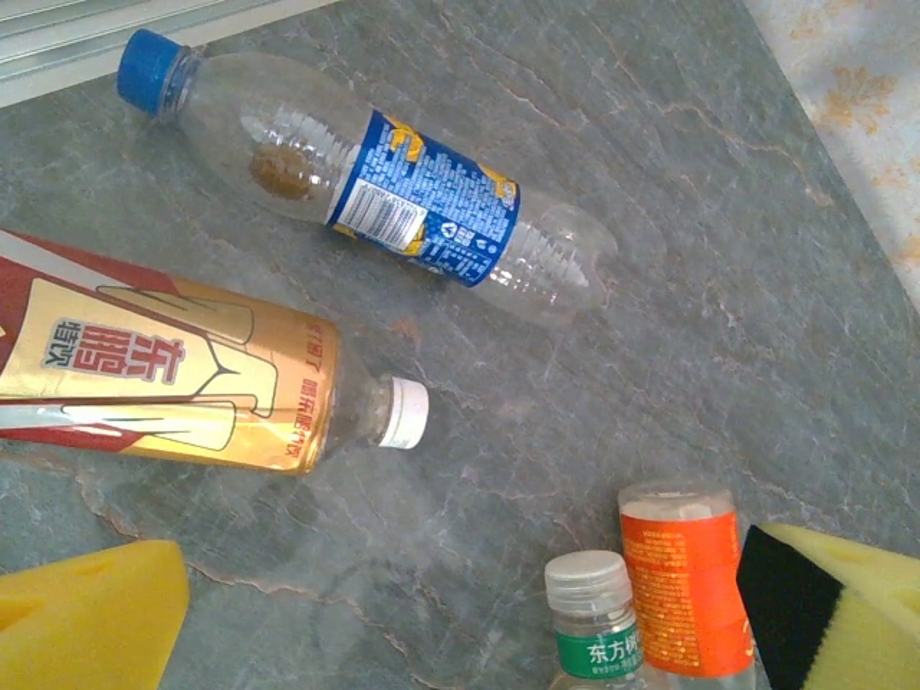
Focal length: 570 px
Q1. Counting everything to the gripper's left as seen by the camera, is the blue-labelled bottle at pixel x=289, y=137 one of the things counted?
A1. Yes.

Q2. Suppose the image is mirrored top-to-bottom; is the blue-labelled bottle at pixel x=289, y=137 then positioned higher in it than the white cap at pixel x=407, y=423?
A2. No.

